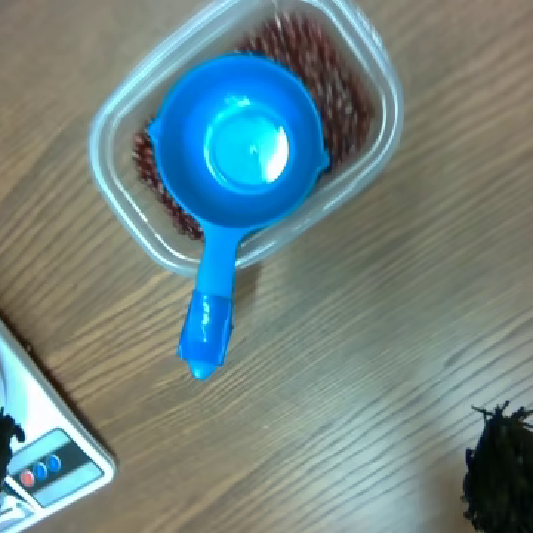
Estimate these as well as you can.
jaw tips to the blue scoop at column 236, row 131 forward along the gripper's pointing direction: 211mm.
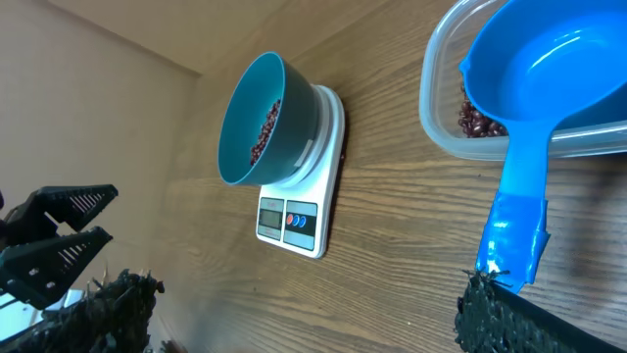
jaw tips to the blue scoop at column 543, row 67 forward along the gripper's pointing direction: 137mm.
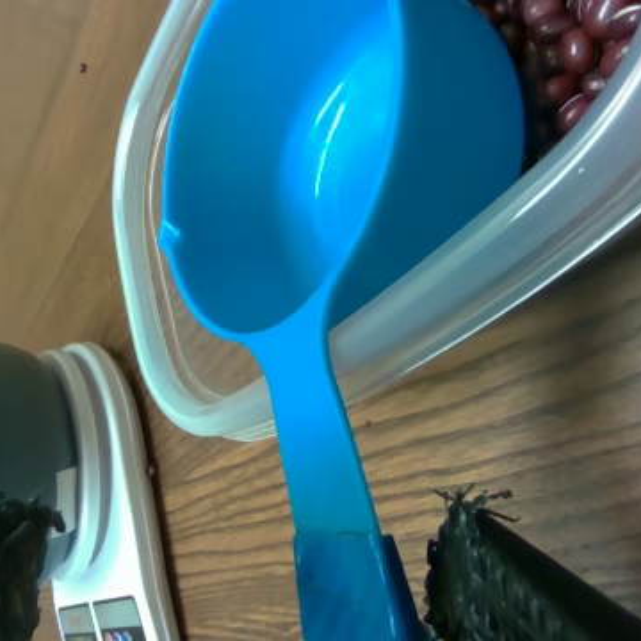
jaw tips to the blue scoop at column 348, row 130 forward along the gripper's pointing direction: 90mm.
